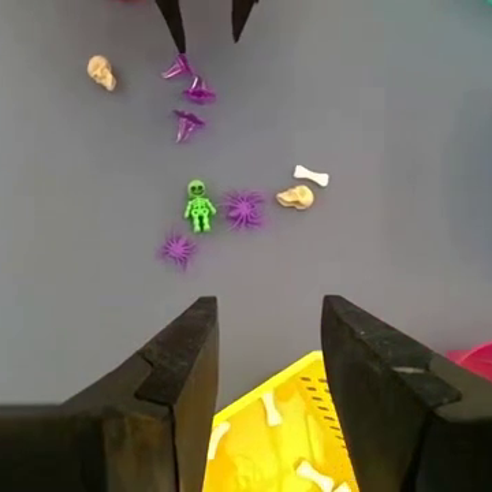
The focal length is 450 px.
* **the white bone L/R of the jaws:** right
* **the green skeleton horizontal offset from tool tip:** left by 34 mm
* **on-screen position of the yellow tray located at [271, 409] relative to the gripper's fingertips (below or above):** below
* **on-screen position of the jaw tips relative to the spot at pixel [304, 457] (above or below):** above
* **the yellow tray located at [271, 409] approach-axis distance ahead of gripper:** 137 mm
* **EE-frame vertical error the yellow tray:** down by 146 mm
